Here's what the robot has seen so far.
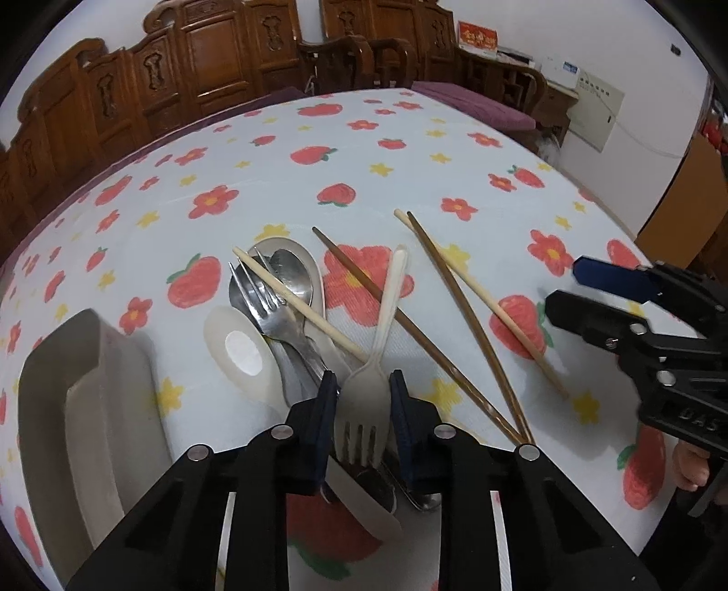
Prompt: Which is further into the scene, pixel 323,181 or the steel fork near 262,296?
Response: pixel 323,181

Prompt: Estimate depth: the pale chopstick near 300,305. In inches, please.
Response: ~5.7 inches

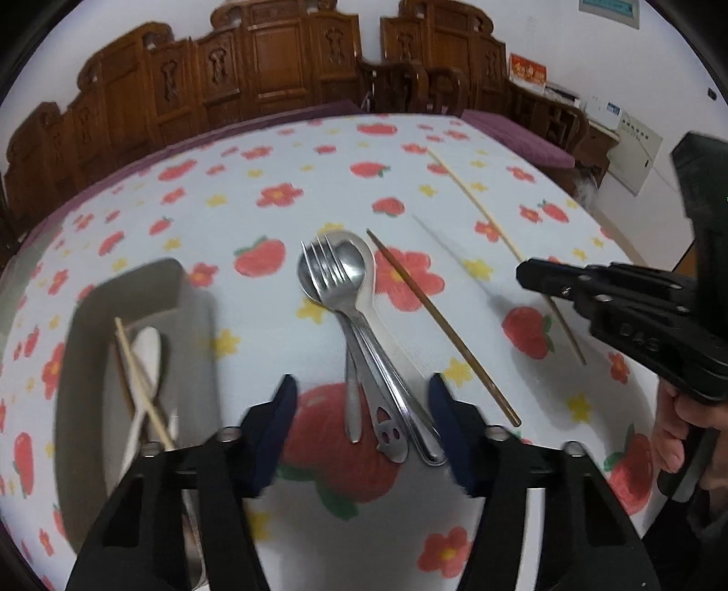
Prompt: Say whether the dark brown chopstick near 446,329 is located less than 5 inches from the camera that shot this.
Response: no

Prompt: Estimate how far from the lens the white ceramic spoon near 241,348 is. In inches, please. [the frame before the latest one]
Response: ~6.0 inches

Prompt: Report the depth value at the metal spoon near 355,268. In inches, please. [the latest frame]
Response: ~7.9 inches

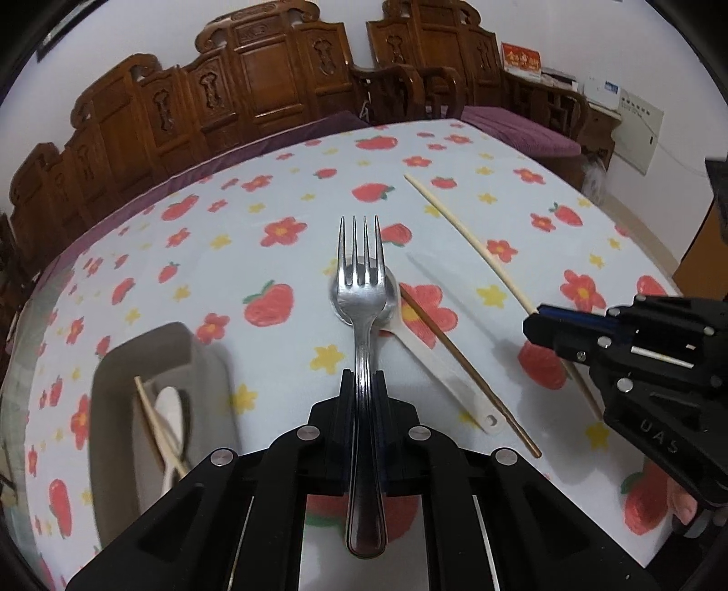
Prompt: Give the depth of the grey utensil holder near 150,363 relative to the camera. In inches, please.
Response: ~7.4 inches

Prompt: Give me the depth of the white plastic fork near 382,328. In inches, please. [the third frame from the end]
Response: ~6.2 inches

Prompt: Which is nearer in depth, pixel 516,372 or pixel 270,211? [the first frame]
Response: pixel 516,372

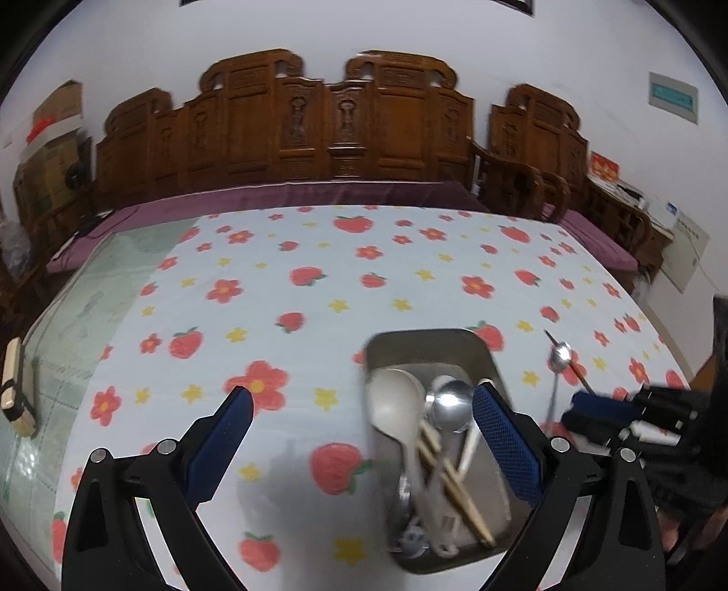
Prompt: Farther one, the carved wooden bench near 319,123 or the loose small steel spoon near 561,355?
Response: the carved wooden bench

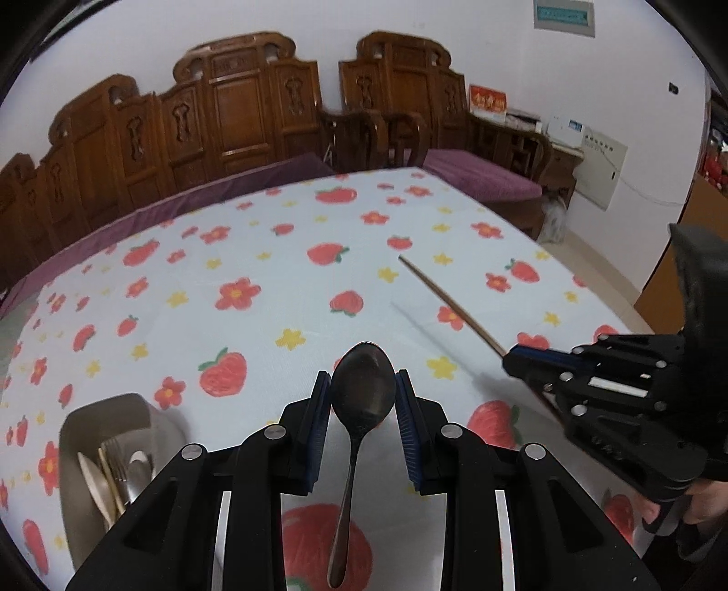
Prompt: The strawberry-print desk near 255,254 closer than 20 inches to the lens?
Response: yes

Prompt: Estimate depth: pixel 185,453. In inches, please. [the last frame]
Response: ~2.5 inches

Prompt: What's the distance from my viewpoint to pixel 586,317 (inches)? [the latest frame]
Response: ~11.1 inches

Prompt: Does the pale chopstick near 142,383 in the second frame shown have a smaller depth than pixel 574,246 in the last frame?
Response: yes

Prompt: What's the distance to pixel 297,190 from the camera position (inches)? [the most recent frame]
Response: ~20.3 inches

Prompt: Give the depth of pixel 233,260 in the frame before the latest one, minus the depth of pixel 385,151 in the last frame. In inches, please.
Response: -7.6 inches

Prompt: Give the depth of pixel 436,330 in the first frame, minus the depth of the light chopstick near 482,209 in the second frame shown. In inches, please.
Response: -4.9 inches

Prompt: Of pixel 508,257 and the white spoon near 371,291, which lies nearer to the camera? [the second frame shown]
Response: the white spoon near 371,291

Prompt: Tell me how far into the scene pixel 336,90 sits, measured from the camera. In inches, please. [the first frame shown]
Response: ~24.8 inches

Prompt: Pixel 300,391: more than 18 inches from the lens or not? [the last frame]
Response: no

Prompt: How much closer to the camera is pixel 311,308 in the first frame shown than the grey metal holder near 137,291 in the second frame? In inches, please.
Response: 0.9 inches

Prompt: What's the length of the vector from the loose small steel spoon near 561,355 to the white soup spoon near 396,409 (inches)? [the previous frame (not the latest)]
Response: ~9.2 inches

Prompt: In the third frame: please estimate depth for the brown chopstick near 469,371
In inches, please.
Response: ~7.4 inches

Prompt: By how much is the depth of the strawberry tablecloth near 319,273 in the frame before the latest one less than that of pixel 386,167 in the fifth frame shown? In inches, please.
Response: 10.1 inches

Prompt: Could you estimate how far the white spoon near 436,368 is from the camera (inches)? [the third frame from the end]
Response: ~7.6 inches

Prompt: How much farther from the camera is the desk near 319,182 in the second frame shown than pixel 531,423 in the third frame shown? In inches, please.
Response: 6.4 inches

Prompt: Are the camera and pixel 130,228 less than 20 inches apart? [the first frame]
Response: yes

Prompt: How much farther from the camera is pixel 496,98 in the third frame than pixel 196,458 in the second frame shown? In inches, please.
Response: 37.6 inches

